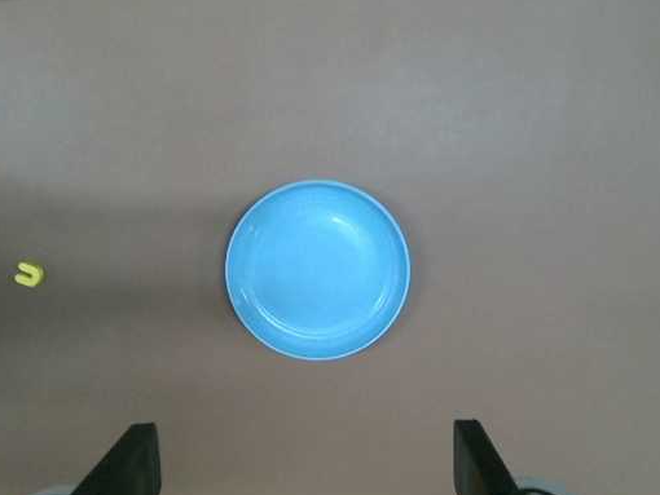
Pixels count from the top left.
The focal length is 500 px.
<question>Kindly provide the distance between the point at x=132, y=20 and the point at x=557, y=428.
[A] 0.996 m
[B] 1.500 m
[C] 0.662 m
[D] 0.439 m</question>
<answer>C</answer>
<question>How far is the point at x=181, y=136 from the point at x=325, y=484?
[A] 0.214 m
[B] 0.905 m
[C] 0.440 m
[D] 1.860 m</question>
<answer>C</answer>
<question>I need to know: is the point at x=181, y=136 over 0.26 m from the camera?
[A] No
[B] Yes</question>
<answer>B</answer>
<question>Camera-to-point at x=4, y=207 range?
[A] 0.291 m
[B] 1.967 m
[C] 1.040 m
[D] 0.550 m</question>
<answer>D</answer>
<question>Need depth of the point at x=132, y=20 from the camera.
[A] 0.357 m
[B] 0.746 m
[C] 0.516 m
[D] 0.247 m</question>
<answer>C</answer>
<question>Under 0.3 m from the camera, the point at x=243, y=310?
[A] Yes
[B] No</question>
<answer>B</answer>
